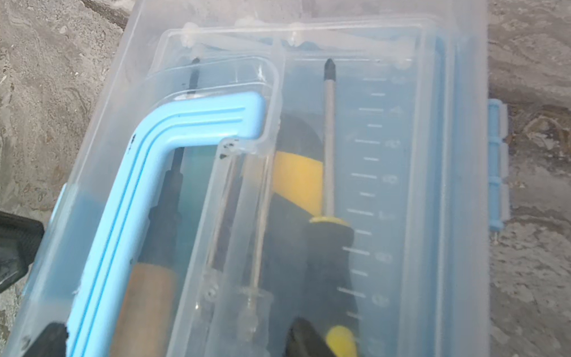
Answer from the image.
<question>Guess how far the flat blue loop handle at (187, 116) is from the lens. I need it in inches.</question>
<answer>Its depth is about 5.3 inches.</answer>
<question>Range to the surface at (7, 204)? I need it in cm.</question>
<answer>Roughly 29.2 centimeters from the viewpoint.</answer>
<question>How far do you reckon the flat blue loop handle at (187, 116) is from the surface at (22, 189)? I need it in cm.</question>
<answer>Roughly 25.4 centimeters in a straight line.</answer>
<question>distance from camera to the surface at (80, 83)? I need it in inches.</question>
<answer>Looks like 12.7 inches.</answer>
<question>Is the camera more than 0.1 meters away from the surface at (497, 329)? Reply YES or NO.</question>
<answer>YES</answer>
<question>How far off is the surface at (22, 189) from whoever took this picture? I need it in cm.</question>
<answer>29.4 centimeters or so.</answer>
